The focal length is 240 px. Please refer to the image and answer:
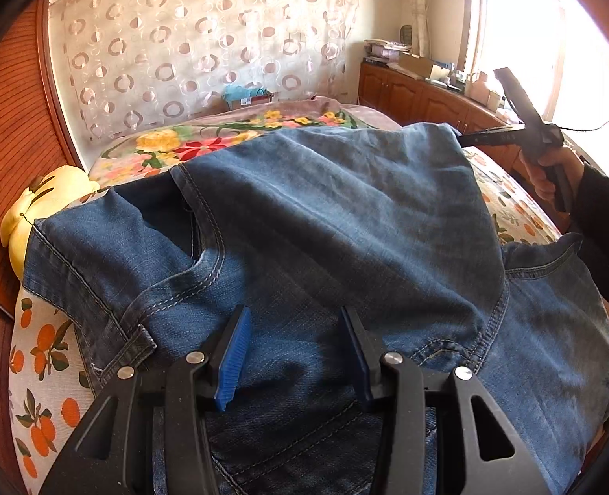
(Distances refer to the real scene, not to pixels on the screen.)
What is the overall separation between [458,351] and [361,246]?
79mm

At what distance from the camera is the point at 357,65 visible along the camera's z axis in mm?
1587

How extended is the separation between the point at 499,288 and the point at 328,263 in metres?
0.115

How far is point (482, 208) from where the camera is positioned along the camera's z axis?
0.154 m

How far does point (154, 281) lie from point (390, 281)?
0.400 feet

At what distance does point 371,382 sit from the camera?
0.215 ft

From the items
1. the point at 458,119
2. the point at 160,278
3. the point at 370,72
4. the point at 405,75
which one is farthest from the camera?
the point at 370,72

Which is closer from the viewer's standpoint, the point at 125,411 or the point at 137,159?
the point at 125,411

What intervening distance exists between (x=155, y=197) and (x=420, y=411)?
0.182 meters

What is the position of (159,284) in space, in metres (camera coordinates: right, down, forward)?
(-0.072, 0.018, 0.105)

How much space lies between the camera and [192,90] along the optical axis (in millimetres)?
1330

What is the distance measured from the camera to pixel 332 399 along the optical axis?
86 millimetres

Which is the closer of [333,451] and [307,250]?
[333,451]

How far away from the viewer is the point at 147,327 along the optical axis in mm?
91

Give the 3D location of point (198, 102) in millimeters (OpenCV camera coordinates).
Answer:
(-753, -1062, 1415)

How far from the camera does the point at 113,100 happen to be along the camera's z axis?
3.521 feet

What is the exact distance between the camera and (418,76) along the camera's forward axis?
1.212m

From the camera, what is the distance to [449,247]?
5.67 inches

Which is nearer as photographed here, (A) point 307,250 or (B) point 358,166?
(A) point 307,250

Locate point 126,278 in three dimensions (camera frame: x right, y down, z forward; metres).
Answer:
(-0.092, 0.015, 0.101)

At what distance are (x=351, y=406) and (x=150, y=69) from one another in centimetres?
194.4

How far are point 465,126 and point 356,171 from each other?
1399 mm

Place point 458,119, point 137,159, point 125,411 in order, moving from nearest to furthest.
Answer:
1. point 125,411
2. point 137,159
3. point 458,119
